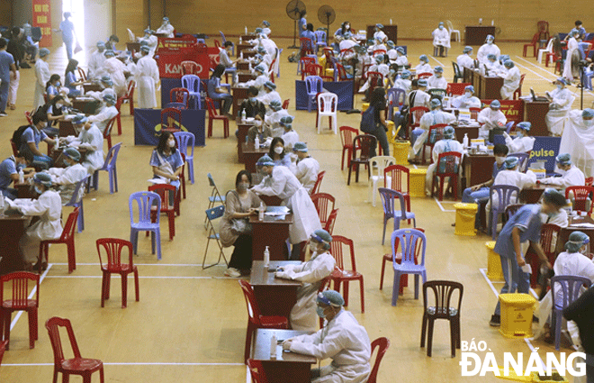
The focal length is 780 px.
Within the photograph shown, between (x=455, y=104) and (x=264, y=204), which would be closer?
(x=264, y=204)

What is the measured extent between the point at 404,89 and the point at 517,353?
12113mm

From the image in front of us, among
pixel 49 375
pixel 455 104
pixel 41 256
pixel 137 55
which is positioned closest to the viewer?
pixel 49 375

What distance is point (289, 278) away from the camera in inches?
348

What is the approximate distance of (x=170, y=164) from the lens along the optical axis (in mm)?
13484

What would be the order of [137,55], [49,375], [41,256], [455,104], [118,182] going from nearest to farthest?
1. [49,375]
2. [41,256]
3. [118,182]
4. [455,104]
5. [137,55]

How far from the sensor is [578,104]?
2373 cm

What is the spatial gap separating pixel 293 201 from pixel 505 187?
3.82 metres

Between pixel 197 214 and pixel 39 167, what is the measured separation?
285 centimetres

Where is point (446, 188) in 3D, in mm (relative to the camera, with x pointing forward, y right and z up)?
(15664, 3016, 54)

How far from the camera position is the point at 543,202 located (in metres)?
9.12

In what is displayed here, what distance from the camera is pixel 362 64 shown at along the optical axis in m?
26.1

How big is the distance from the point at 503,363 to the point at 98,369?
449 centimetres

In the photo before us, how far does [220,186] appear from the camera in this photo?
15516 mm

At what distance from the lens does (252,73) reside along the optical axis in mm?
21641

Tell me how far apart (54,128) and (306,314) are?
9.95 metres

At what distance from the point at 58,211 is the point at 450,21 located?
1173 inches

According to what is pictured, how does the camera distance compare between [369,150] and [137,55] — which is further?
[137,55]

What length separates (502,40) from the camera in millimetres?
37656

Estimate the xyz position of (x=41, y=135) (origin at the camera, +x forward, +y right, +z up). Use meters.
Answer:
(15.04, -4.93, 1.08)

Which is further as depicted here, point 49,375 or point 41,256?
point 41,256

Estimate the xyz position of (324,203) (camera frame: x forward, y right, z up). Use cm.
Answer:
(1274, 45, -19)

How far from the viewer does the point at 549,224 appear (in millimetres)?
10570
